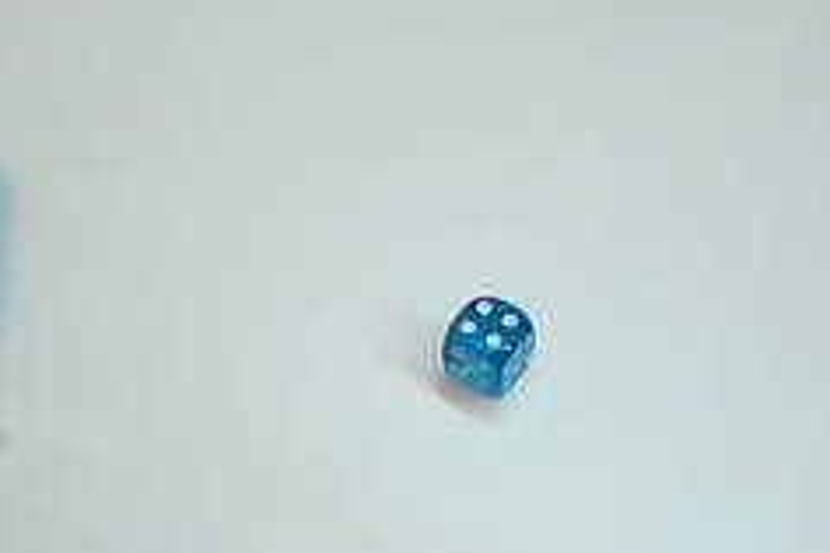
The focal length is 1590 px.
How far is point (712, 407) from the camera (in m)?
0.26
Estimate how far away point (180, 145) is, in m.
0.30
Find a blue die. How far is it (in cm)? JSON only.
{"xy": [485, 348], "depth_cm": 25.4}
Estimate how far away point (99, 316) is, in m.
0.27
